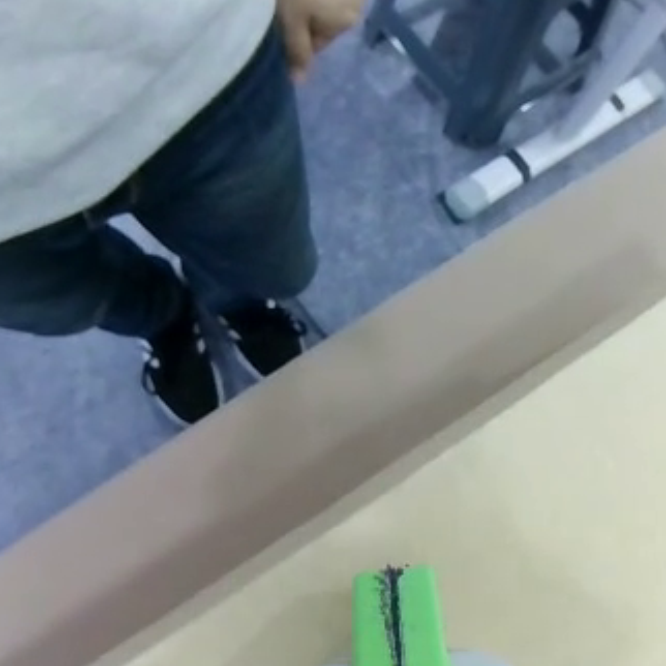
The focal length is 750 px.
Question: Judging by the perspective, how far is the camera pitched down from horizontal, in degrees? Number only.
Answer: 77

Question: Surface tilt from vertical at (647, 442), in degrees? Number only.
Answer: 89

